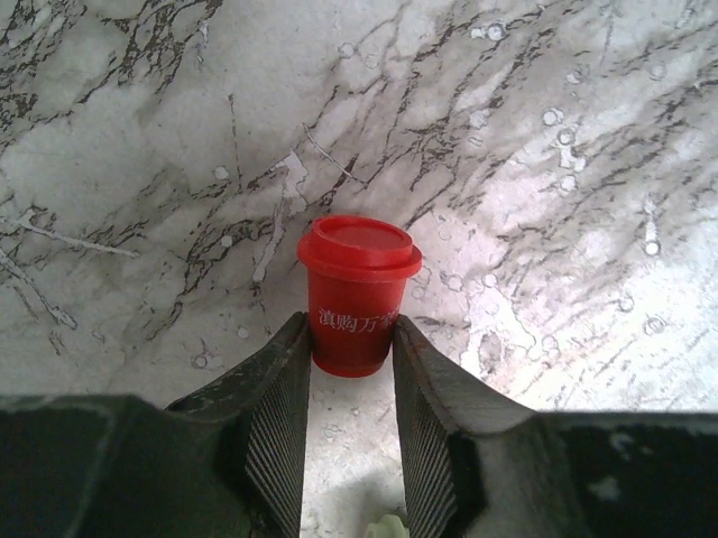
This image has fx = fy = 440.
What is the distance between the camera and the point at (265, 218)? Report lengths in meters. 0.15
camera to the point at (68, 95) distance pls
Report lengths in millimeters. 153
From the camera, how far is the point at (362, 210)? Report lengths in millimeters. 151
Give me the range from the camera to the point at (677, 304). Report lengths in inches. 6
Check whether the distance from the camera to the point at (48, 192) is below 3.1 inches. No.
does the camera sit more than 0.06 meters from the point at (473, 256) Yes.
